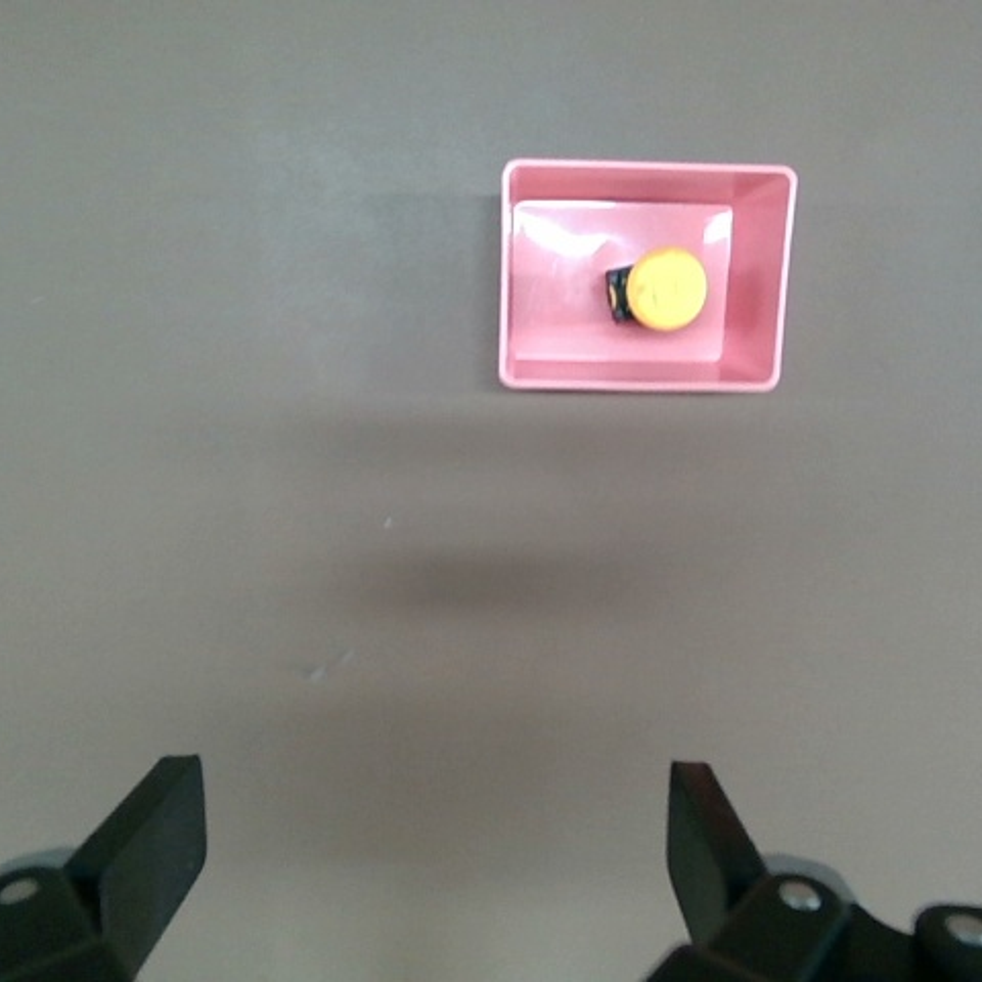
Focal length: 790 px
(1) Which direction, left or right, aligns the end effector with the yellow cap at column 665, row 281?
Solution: right
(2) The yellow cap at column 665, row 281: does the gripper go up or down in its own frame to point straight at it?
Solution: up
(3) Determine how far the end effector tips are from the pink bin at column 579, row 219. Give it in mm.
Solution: 360
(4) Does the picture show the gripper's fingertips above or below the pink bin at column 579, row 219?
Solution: Below.
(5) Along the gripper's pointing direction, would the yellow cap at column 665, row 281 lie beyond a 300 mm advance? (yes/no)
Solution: No.
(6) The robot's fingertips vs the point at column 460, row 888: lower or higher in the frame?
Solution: Higher.
